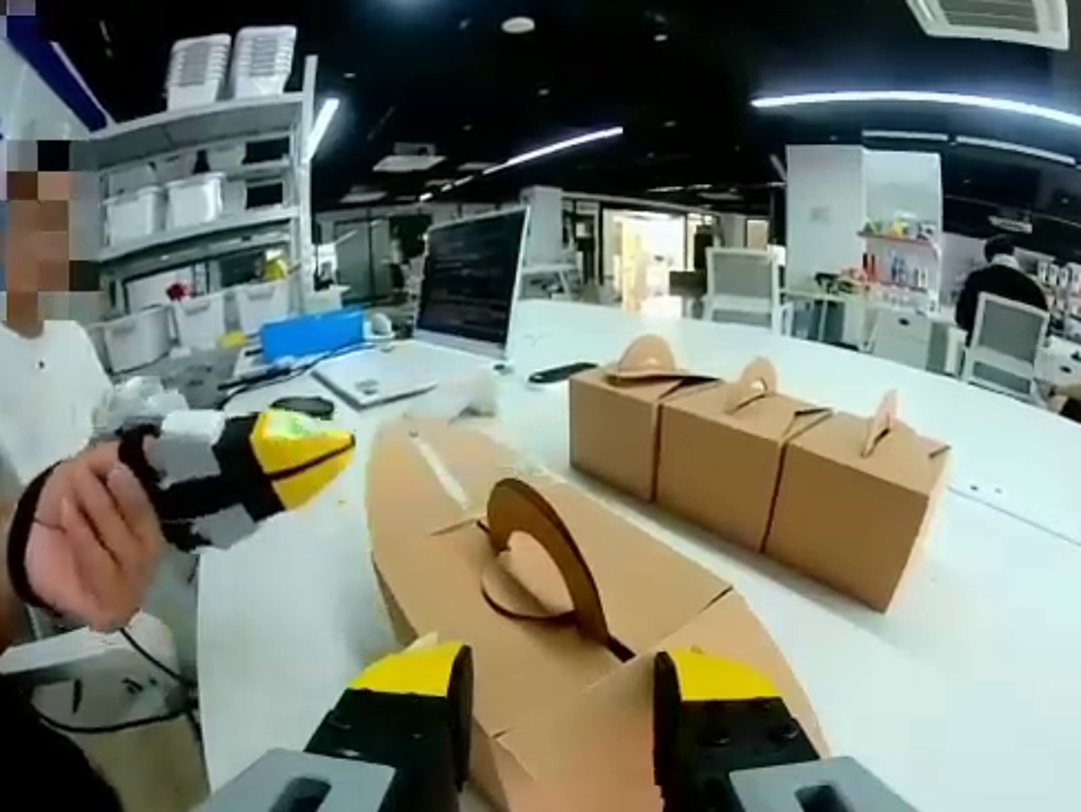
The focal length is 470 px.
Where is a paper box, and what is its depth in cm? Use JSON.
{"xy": [619, 397], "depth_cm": 35.1}
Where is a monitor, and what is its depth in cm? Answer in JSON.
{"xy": [474, 252], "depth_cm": 76.6}
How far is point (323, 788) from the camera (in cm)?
4.9
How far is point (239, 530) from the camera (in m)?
0.195
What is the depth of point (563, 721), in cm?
9.9
